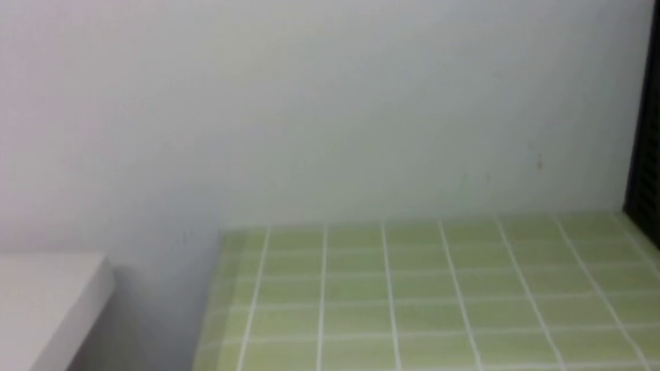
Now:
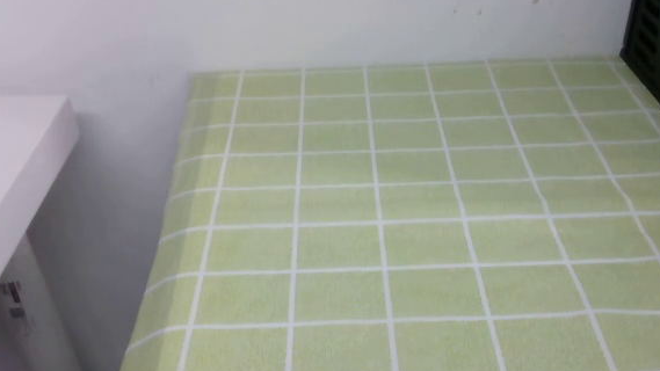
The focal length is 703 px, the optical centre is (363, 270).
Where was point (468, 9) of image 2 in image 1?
[477, 172]
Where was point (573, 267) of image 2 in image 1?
out of view
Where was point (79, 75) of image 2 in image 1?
[119, 234]
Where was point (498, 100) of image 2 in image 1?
[508, 253]
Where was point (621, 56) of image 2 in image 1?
[623, 211]
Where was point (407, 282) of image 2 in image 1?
out of view
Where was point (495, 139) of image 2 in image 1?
[507, 290]
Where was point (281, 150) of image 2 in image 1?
[304, 301]
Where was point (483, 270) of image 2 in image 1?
out of view
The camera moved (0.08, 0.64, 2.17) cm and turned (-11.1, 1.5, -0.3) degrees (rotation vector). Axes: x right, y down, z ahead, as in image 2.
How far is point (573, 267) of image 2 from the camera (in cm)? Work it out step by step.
In image 1: out of view, so can't triangulate
Estimated depth ≈ 38.4 cm
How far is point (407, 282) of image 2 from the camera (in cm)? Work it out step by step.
In image 1: out of view, so can't triangulate
Estimated depth ≈ 37.9 cm
